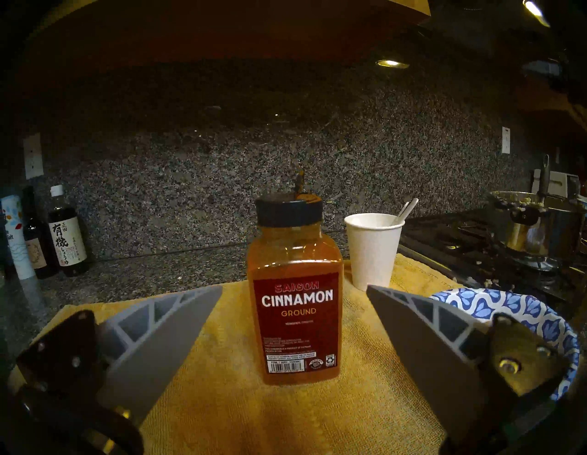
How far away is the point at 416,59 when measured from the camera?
585 millimetres

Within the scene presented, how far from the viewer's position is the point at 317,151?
0.583 metres

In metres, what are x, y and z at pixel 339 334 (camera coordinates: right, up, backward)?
(0.039, -0.089, -0.181)

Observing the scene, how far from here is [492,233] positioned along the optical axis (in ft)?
1.198

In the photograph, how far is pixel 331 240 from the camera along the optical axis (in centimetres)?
19.2

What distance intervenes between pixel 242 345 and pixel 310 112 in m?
0.539

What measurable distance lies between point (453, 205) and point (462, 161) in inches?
6.45

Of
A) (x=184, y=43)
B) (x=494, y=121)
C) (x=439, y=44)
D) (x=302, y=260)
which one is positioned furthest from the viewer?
(x=494, y=121)

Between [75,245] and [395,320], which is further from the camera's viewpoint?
[75,245]

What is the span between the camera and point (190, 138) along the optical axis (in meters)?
0.497

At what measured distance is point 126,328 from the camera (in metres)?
0.066

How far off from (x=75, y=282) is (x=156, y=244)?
20.3 cm

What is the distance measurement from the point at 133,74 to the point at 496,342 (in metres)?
0.684

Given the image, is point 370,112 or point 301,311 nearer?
point 301,311

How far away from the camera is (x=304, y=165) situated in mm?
583

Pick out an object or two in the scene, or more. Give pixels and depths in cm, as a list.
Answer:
- bottle (294,286): 16.3 cm
- white plastic spoon (409,210): 30.4 cm

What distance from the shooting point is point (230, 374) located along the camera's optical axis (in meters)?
0.203

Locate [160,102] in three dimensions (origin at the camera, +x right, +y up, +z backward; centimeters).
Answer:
(-30.3, 28.8, -45.9)
